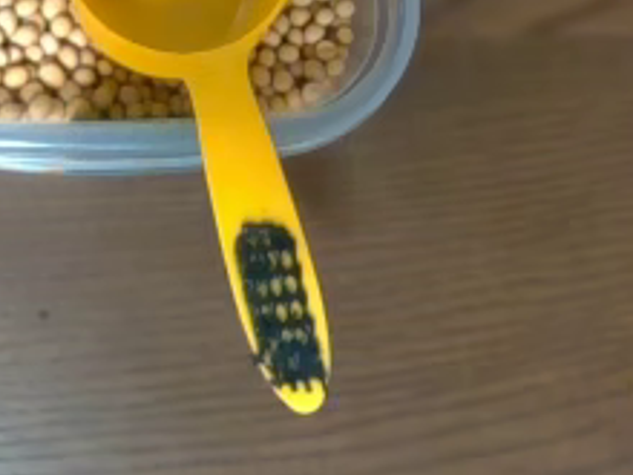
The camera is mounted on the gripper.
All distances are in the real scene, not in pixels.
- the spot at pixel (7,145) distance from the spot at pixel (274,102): 0.080 m
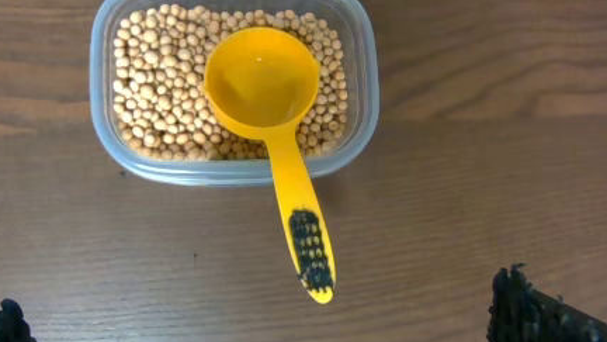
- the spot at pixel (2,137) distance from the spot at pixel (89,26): 0.097 m
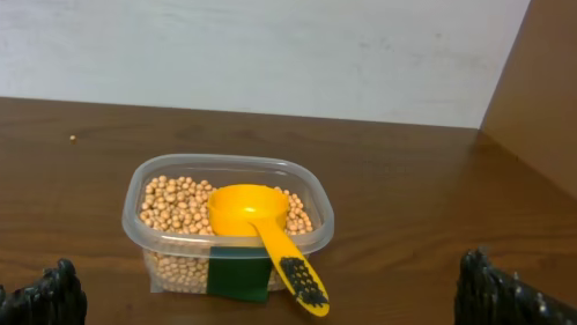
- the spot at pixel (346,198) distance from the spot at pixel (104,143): 0.317 m
